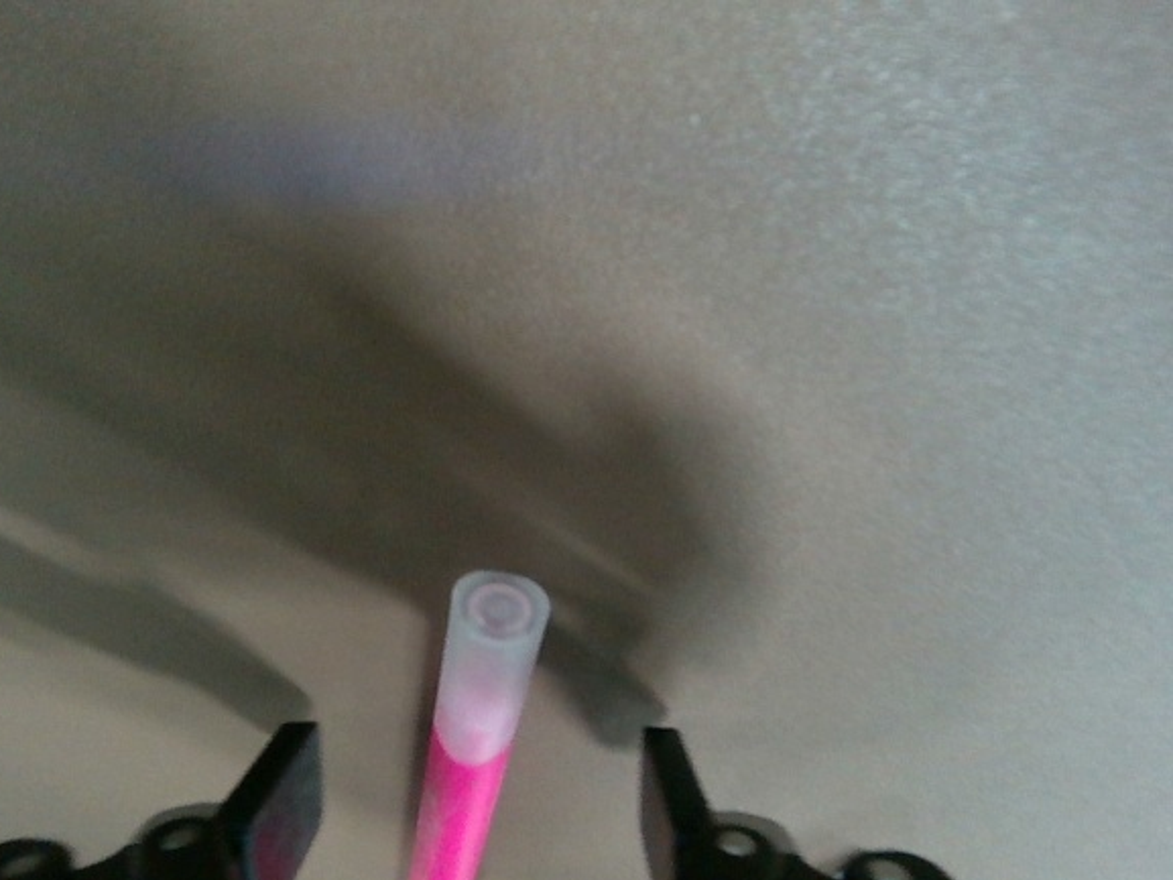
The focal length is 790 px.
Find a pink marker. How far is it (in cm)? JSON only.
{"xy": [458, 826], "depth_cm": 16.4}
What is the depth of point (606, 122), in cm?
8.1
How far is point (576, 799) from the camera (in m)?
0.175
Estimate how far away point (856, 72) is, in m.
0.076
